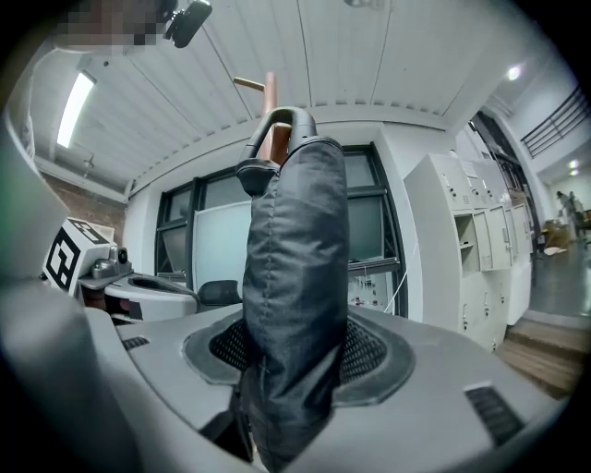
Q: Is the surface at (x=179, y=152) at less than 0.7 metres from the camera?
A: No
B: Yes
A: A
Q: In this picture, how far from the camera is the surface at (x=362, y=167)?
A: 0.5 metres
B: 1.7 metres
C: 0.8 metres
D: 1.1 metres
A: B
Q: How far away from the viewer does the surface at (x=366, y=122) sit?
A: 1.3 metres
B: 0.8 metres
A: A
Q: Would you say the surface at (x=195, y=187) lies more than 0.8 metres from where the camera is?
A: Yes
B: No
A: A
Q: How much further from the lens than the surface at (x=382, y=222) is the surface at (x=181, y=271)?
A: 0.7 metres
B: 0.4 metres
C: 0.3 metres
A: B
